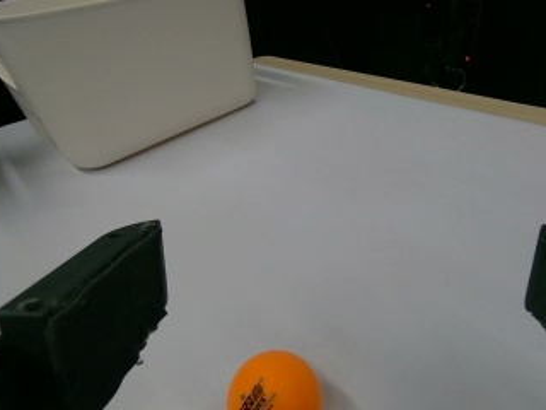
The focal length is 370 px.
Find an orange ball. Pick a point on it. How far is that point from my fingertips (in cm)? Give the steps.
Where the fingertips would meet: pixel (337, 226), depth ≈ 11.2 cm
Orange ball: pixel (275, 383), depth ≈ 14.8 cm
Forward = object depth − fingertip depth = 14.8 − 11.2 = 3.6 cm
Right of the fingertips ≈ -2.2 cm
Down from the fingertips ≈ 6.5 cm
Total distance = √(forward² + right² + down²) = √(3.6² + (-2.2)² + 6.5²) = 7.7 cm
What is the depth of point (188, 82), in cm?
40.9
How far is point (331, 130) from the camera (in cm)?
40.9
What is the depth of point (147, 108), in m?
0.388
